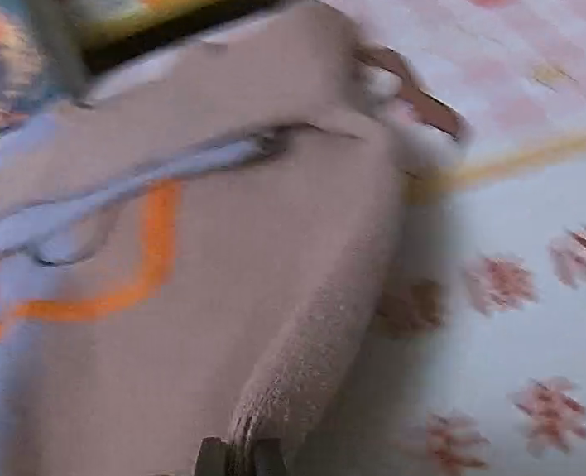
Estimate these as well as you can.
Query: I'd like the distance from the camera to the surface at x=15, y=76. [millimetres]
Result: The surface at x=15, y=76 sits about 526 millimetres away.
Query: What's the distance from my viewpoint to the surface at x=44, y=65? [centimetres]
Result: I'd say 51.6 centimetres.
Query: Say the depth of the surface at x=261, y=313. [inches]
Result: Close to 9.8 inches.
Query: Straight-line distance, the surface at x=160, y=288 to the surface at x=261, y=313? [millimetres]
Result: 59 millimetres
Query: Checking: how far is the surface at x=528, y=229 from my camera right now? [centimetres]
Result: Approximately 24.8 centimetres.
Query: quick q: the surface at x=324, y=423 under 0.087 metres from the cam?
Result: No.
